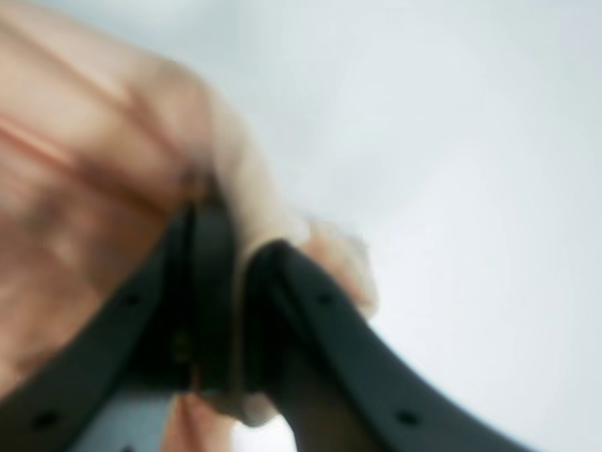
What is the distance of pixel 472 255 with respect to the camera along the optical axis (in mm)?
302

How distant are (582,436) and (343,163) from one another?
0.244 metres

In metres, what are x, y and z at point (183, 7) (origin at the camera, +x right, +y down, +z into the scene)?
(-0.063, -0.116, 0.243)

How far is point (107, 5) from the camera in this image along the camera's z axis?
8.95 inches

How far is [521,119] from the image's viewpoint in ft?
1.014

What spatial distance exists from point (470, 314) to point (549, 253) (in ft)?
0.224

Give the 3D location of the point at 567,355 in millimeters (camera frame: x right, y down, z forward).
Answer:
(173, 86, 325)

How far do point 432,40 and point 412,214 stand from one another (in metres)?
0.102

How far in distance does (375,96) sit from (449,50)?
0.054 m

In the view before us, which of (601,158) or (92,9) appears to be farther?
(601,158)

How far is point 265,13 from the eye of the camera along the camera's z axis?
25.7cm

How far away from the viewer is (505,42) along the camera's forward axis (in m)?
0.304

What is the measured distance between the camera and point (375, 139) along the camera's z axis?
10.92 inches

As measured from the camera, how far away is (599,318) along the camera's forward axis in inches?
13.16

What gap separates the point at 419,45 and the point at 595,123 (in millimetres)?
131

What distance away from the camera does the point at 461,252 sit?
0.299m

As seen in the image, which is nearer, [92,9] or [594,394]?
[92,9]

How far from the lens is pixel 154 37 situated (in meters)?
0.235

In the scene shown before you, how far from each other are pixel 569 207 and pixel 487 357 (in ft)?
0.363

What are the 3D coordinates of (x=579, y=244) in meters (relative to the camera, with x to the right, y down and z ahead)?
(0.179, 0.013, 0.328)
